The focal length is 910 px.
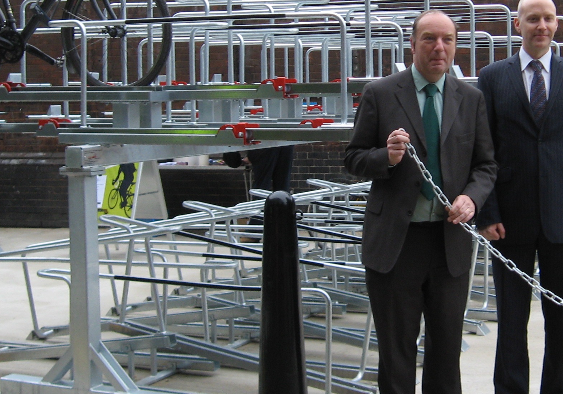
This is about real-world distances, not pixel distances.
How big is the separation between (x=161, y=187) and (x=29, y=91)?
7130mm

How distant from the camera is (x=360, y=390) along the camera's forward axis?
5162 mm

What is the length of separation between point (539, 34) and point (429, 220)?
1.07 metres

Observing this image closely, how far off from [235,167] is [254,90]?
462cm

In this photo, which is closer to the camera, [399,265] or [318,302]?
[399,265]

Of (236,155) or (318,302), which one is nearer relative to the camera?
(318,302)

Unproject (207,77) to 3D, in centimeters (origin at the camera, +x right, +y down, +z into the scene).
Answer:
(-50, -81, 621)

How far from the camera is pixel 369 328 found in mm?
5259

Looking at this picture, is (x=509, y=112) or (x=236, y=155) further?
(x=236, y=155)

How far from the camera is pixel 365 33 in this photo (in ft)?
16.8

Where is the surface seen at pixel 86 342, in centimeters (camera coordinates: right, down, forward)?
(-106, 79, 503)

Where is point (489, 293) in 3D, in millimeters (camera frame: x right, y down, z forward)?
(1853, 862, 8095)

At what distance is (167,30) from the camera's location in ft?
20.4

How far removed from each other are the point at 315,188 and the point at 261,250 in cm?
647

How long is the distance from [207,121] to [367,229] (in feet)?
7.65

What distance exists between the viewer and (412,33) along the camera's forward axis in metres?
4.22

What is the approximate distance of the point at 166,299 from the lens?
646 cm

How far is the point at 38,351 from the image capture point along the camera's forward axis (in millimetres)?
5858

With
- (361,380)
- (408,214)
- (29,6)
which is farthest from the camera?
(29,6)

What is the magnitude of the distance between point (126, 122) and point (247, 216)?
6.41ft

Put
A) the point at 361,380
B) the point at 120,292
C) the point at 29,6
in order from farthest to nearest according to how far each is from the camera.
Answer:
the point at 120,292, the point at 29,6, the point at 361,380

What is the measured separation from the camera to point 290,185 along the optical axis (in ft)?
43.3

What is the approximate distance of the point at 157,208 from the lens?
12489 millimetres
